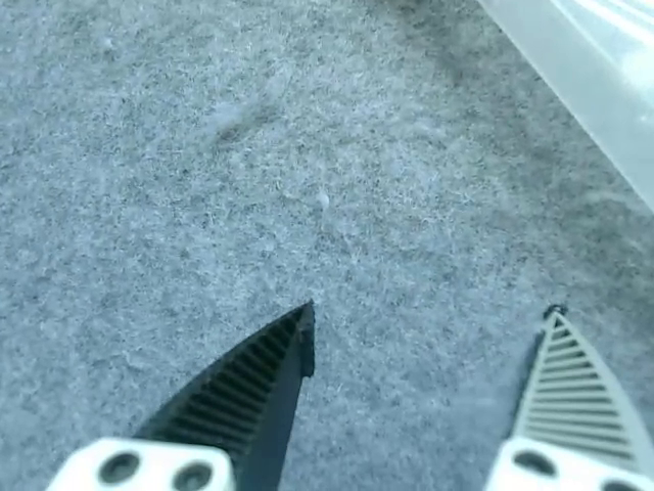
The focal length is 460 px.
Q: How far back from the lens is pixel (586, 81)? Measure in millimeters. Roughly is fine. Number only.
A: 155
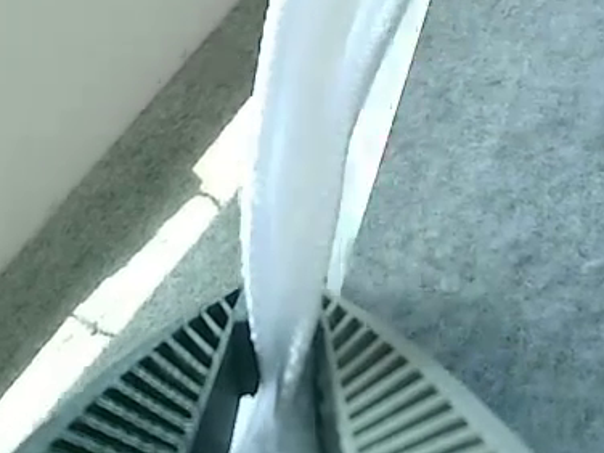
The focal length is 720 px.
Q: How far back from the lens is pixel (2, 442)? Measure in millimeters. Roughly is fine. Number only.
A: 377
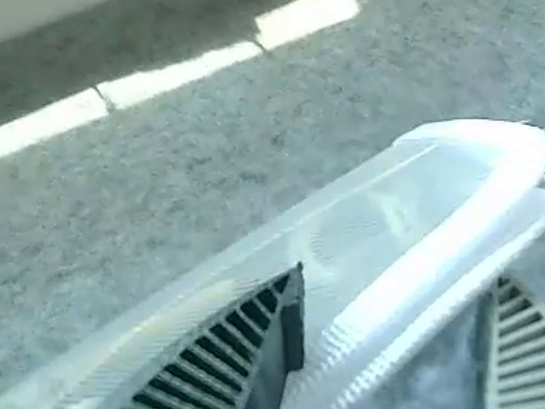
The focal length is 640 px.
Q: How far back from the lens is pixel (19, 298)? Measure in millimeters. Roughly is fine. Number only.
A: 291
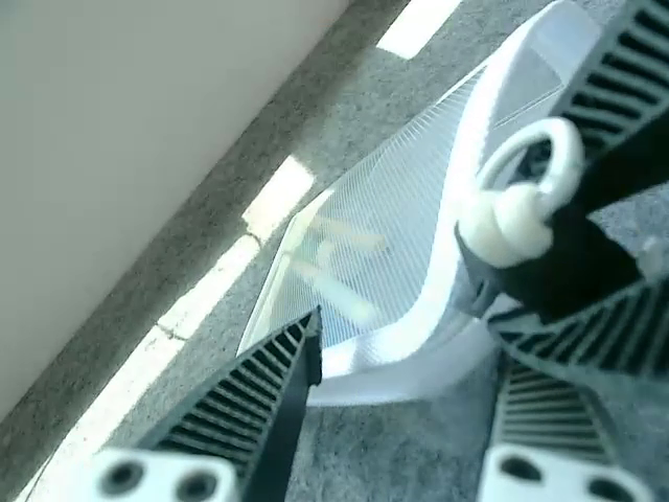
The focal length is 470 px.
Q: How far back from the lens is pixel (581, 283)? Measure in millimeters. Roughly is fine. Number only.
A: 89
